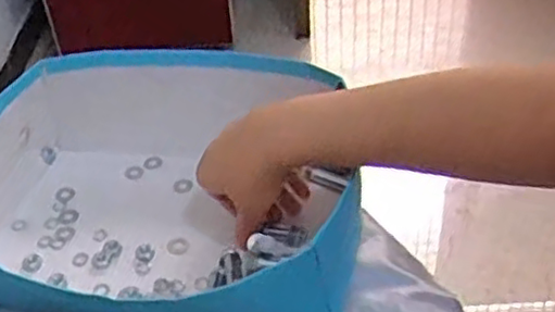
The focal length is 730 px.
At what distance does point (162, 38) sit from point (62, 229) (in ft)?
5.682

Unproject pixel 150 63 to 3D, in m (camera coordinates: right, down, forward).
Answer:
(-0.108, -0.079, 0.625)

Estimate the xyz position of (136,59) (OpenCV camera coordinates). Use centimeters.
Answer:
(-12.1, -8.3, 62.7)

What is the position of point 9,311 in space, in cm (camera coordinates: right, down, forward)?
(-19.7, 11.4, 53.2)

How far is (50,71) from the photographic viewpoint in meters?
0.627

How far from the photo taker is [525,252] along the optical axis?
1.573m

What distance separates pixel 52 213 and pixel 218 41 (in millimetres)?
1766

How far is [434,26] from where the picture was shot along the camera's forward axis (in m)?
2.541

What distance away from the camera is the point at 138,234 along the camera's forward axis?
23.08 inches

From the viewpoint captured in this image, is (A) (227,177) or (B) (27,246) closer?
(A) (227,177)

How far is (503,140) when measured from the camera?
438mm

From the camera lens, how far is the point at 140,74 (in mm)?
632

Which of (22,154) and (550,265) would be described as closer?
(22,154)

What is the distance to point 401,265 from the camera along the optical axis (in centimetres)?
55.2

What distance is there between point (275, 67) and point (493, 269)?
3.822ft

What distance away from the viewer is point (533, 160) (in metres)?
0.437

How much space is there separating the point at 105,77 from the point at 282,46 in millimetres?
1864

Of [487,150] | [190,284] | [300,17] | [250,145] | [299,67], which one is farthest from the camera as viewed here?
[300,17]

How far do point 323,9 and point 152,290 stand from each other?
8.072ft

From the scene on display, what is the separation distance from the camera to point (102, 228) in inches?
23.37

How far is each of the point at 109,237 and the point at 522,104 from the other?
1.091 feet

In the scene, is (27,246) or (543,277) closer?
(27,246)

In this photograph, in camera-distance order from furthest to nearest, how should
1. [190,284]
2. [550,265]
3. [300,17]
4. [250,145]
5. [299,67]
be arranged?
[300,17] > [550,265] > [299,67] > [190,284] > [250,145]
